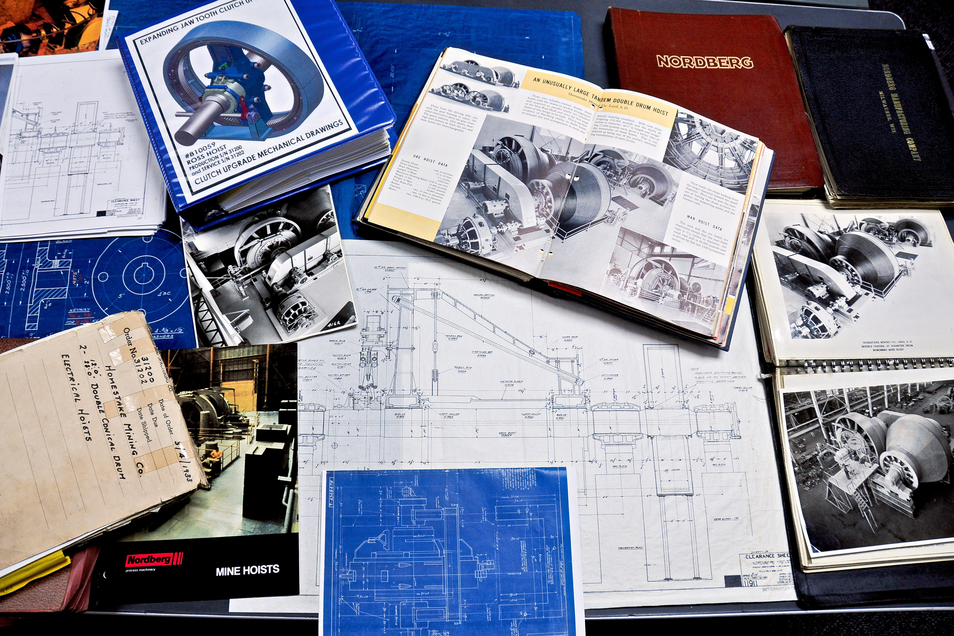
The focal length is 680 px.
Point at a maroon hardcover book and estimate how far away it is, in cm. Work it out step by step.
Location: (721, 78)
Edges: (611, 8), (821, 166)
Span in the image = sqrt((821 - 611)^2 + (166 - 8)^2) = 263 px
Real span ≈ 35.0 cm
Depth = focal length * real span / span in the image = 680 * 35.0 / 263 = 90.5 cm
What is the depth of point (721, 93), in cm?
89.4
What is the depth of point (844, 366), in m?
0.788
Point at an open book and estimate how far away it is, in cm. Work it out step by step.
Location: (579, 192)
Edges: (402, 137), (748, 243)
Span in the image = sqrt((748 - 402)^2 + (243 - 137)^2) = 362 px
Real span ≈ 43.9 cm
Depth = focal length * real span / span in the image = 680 * 43.9 / 362 = 82.5 cm
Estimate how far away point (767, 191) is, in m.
0.857
